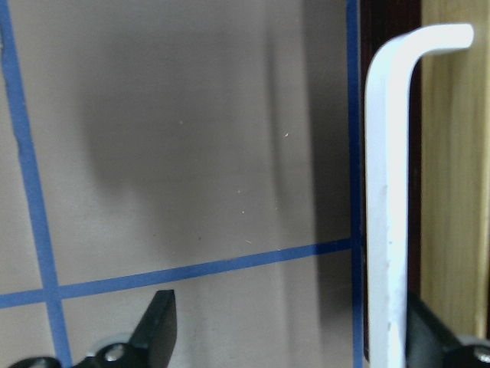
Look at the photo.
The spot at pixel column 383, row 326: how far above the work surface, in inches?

6.4 inches

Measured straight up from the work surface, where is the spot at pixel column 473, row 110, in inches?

6.1 inches

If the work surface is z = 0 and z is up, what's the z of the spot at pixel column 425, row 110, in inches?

5.1 inches

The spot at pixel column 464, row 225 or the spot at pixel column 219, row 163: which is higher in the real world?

the spot at pixel column 464, row 225

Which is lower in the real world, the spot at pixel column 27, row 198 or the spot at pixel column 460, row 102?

the spot at pixel column 27, row 198

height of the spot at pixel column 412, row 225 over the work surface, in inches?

4.9 inches

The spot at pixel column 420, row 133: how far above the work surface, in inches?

4.9 inches

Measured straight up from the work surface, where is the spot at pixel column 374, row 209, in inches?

5.9 inches

